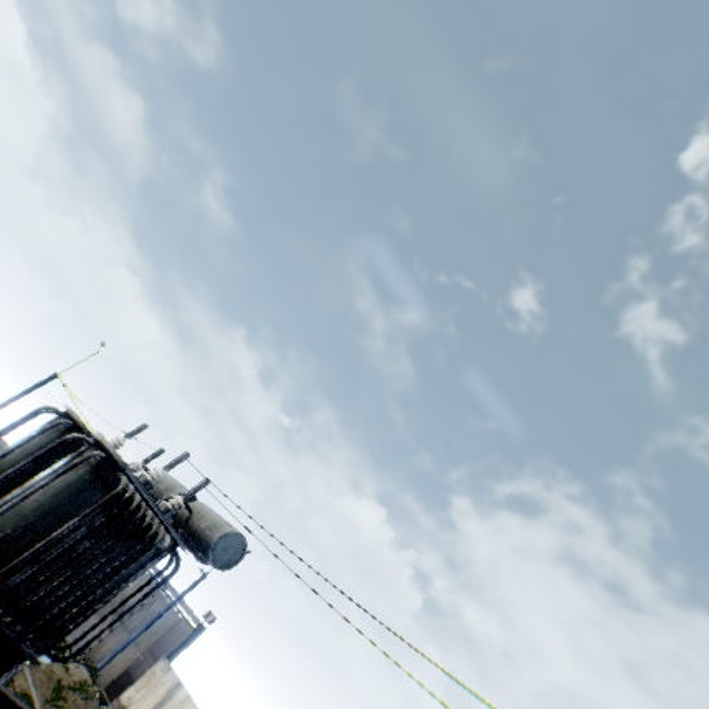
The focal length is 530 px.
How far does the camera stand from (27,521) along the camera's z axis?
27.4ft

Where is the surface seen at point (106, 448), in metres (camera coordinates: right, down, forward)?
(-4.25, 1.70, 9.16)

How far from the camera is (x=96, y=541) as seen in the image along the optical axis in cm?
896

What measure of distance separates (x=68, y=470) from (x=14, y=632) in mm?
2714

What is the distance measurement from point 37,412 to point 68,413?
0.56 metres

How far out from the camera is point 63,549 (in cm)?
865

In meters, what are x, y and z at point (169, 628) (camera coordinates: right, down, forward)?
(-11.14, 16.81, 31.33)

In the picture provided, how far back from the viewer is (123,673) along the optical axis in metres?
29.6

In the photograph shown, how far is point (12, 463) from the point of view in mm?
10306

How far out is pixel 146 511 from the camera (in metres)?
9.24

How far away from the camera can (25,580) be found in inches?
329

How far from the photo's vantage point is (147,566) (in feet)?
29.6

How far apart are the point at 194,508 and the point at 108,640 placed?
2846 centimetres

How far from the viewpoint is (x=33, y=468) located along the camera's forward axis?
10421 millimetres

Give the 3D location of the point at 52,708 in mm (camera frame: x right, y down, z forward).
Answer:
(-11471, 13595, 19667)
